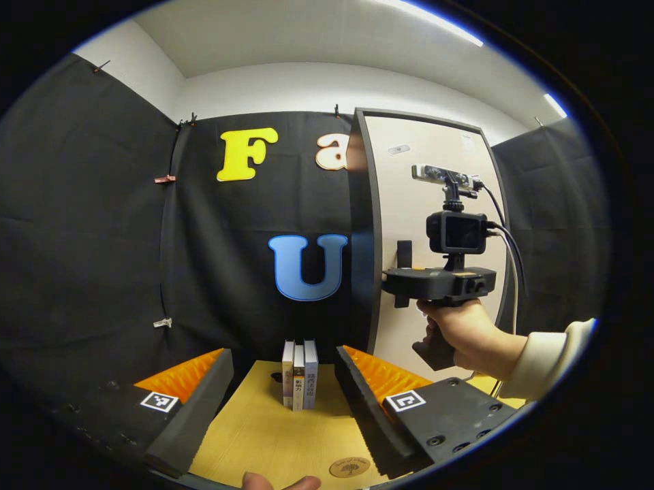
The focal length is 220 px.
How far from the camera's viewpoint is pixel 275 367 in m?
0.778

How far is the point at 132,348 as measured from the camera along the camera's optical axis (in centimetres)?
44.8

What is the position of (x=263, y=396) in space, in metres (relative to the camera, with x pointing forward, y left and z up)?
(0.555, 0.183, -0.594)

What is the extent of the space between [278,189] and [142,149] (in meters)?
0.606

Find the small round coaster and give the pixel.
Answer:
(349, 467)

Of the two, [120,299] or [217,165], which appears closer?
[120,299]

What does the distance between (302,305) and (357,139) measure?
70.1 centimetres

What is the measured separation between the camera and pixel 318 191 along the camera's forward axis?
86.6cm

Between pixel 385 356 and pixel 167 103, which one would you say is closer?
pixel 385 356

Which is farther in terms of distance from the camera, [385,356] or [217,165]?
[217,165]

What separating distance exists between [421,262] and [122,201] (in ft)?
2.938

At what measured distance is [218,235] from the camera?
79.7cm

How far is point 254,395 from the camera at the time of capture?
55.1 centimetres

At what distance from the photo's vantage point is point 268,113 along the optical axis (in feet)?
2.810

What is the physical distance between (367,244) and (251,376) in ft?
2.367

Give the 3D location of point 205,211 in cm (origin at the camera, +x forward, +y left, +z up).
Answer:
(78.1, 49.1, 16.2)

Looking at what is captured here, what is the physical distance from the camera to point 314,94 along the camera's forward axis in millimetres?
920

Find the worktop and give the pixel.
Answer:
(263, 435)

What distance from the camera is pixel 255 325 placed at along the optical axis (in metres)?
0.815
